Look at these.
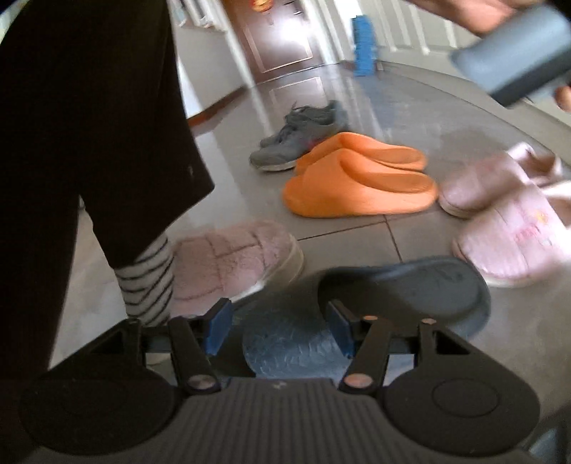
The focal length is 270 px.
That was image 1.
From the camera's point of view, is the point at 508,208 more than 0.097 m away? yes
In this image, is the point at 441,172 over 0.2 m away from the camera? yes
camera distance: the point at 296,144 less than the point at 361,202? no
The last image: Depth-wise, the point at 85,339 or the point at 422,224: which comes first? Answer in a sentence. The nearer one is the point at 422,224.
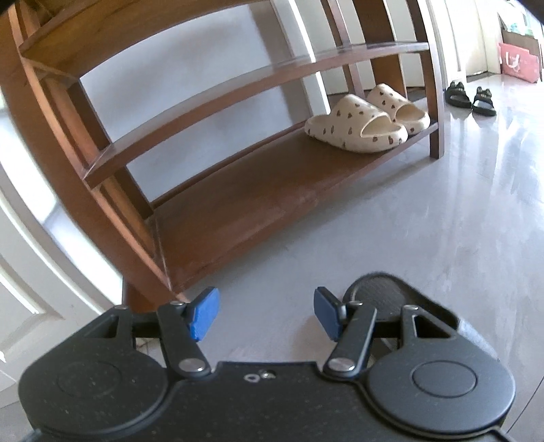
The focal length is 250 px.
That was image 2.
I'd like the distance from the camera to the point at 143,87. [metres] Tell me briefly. Approximately 0.483 m.
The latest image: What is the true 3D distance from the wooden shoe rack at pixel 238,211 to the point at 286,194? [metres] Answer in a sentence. It comes to 0.084 m.
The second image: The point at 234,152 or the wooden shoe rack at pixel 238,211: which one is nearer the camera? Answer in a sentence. The nearer one is the wooden shoe rack at pixel 238,211.
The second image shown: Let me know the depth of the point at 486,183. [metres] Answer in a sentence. It's roughly 0.392 m from the lens.
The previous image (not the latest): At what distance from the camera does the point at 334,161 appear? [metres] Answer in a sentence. It's 0.365 m away.
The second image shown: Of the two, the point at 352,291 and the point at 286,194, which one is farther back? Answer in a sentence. The point at 286,194 sits farther back.
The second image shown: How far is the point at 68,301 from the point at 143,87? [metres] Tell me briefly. Straight line: 0.501 m.
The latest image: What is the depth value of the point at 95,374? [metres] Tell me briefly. Close to 0.048 m.
